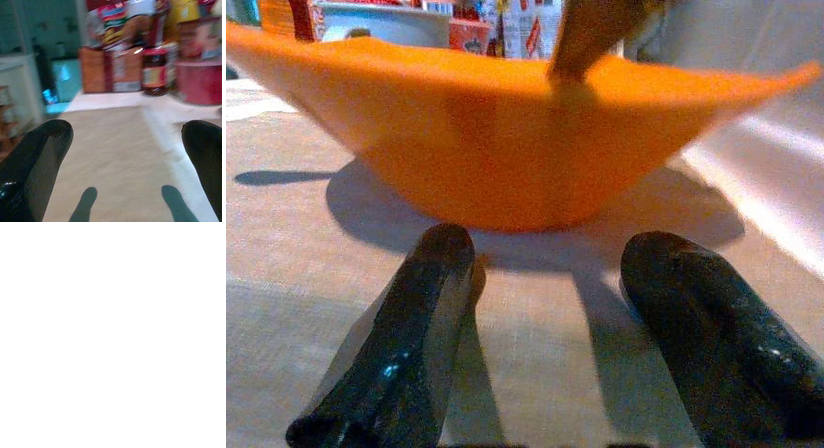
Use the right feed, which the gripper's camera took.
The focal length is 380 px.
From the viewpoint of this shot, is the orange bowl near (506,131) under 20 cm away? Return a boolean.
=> True
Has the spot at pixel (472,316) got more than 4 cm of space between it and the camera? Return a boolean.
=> True
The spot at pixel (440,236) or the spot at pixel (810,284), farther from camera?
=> The spot at pixel (810,284) sits farther back.
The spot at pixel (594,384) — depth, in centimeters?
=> About 8.6 cm from the camera.
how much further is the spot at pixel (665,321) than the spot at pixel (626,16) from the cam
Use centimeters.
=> 2.1 cm more distance.
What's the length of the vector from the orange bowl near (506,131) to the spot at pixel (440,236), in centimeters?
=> 2.9 cm or so.
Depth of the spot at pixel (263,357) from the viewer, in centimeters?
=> Approximately 8.9 cm.
